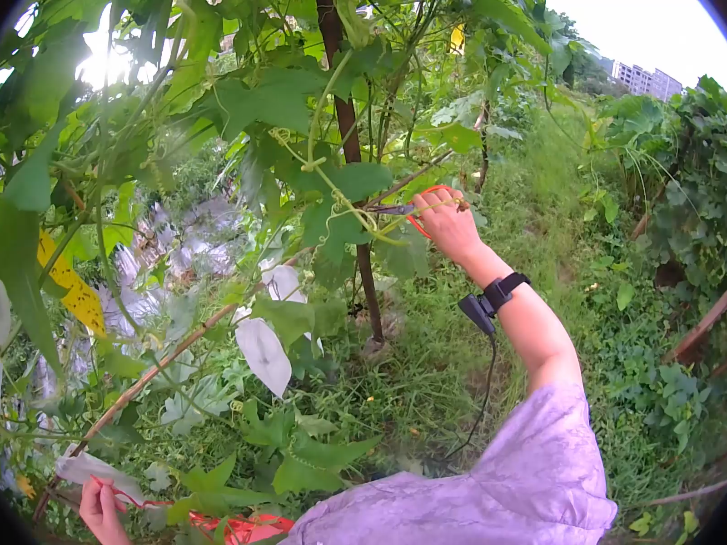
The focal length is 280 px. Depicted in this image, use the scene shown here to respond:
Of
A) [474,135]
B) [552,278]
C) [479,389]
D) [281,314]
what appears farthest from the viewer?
[552,278]

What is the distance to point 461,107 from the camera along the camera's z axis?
1.352 meters

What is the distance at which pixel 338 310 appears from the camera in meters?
0.500

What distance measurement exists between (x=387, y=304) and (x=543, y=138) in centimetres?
367.3

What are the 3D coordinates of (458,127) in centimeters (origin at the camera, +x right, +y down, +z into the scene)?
(31.9, -48.7, 81.2)

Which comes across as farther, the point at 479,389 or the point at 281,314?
the point at 479,389

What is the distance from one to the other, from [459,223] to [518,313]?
15.4cm

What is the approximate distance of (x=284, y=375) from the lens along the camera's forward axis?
643 millimetres

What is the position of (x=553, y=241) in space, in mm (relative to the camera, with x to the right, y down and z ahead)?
(1473, -234, 1798)

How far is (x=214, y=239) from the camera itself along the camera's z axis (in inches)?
82.60

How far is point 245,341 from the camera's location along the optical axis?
0.550m

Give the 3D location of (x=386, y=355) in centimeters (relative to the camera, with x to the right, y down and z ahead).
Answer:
(11.9, 42.3, 138.5)

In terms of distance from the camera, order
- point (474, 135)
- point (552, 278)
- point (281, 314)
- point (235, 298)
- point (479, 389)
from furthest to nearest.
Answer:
1. point (552, 278)
2. point (479, 389)
3. point (474, 135)
4. point (235, 298)
5. point (281, 314)

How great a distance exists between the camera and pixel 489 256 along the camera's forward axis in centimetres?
38.5

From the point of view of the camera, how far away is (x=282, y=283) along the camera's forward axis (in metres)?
0.537

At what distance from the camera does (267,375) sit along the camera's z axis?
0.577 meters

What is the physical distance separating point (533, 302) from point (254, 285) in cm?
48.4

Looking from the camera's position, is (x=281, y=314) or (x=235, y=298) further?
(x=235, y=298)

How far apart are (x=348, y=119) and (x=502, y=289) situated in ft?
1.482

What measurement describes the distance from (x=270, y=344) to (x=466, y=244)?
1.523 ft

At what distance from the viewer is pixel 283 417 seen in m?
0.360

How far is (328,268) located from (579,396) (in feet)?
2.566

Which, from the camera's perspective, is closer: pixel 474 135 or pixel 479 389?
pixel 474 135
